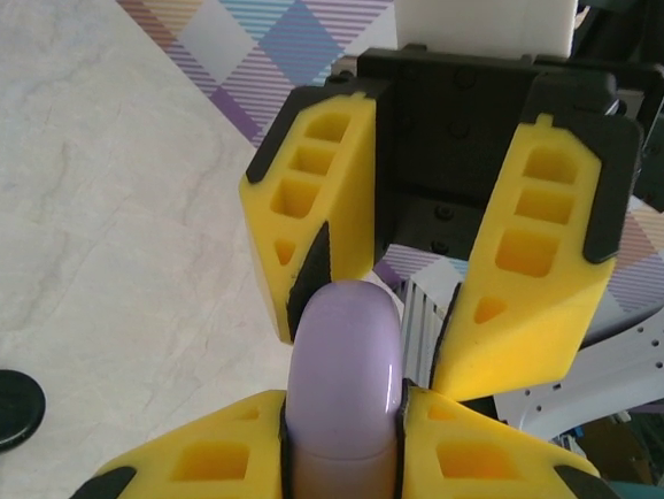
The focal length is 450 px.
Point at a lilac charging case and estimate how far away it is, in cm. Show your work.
Position in the image: (344, 384)
Edge pixels: (285, 398), (400, 405)
Size in the image = √((400 - 285)² + (405 - 398)²) = 115 px
True size ≈ 1.9 cm
Distance = focal length × true size / size in the image = 450 × 1.9 / 115 = 7.4 cm
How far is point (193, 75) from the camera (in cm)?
67.8
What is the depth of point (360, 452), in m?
0.068
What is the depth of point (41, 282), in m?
0.334
